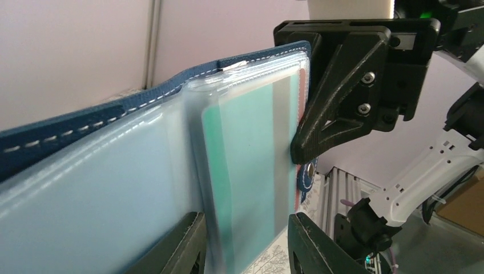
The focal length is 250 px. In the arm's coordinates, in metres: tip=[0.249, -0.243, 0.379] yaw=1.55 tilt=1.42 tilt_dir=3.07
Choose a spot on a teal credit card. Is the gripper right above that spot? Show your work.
Teal credit card: pixel (249, 123)
Spot straight below the gripper: (238, 244)
Offset right in the image ≈ -0.008 m, after correcting for the viewing angle (in raw pixels, the point is right of the landing spot)
Offset up in the image ≈ 0.020 m
Image right, in the arm's axes = (cos(yaw), sin(yaw)) = (cos(1.55), sin(1.55)) = (0.021, 1.000)
Image up, in the arm's axes = (-sin(yaw), cos(yaw)) = (-1.000, 0.021)
Move = offset right * image right + offset up * image up = -0.008 * (0.021, 1.000) + 0.020 * (-1.000, 0.021) = (-0.020, -0.008) m
Goal = tip + move = (0.249, -0.243) + (-0.020, -0.008) = (0.229, -0.251) m
Distance to move = sqrt((-0.020)^2 + (-0.008)^2) = 0.022 m
Lined up (within 0.02 m)? 0.022 >= 0.02, so no
